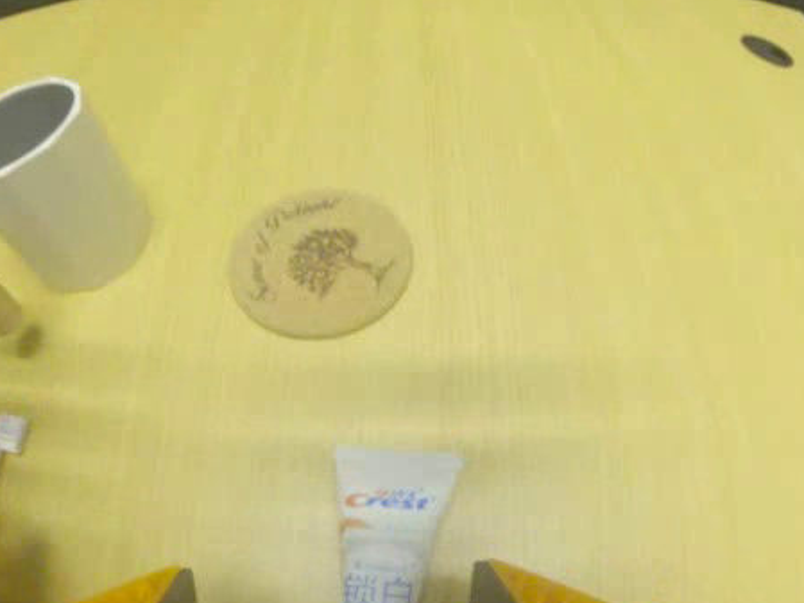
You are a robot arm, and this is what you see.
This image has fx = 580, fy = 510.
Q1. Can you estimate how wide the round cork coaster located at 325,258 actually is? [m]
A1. 0.085 m

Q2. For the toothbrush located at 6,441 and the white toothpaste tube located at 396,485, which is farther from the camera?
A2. The toothbrush

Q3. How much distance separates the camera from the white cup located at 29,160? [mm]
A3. 194 mm

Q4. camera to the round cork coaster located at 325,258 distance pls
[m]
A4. 0.268 m

